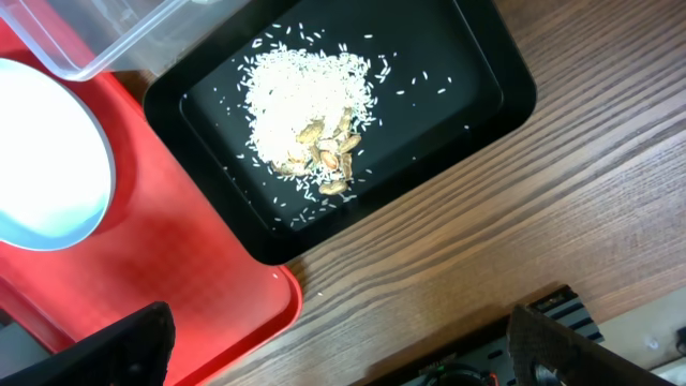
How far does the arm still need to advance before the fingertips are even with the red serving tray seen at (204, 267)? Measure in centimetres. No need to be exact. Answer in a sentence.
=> It's 23 cm.
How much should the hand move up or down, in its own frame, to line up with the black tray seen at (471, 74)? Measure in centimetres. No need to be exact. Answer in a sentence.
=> Move the gripper 4 cm up.
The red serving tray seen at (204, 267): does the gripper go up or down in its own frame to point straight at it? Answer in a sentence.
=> The gripper should go down.
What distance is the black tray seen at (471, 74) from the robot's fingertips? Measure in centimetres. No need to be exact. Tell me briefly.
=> Close to 26 cm.
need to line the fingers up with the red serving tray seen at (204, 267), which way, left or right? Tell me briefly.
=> Looks like left.
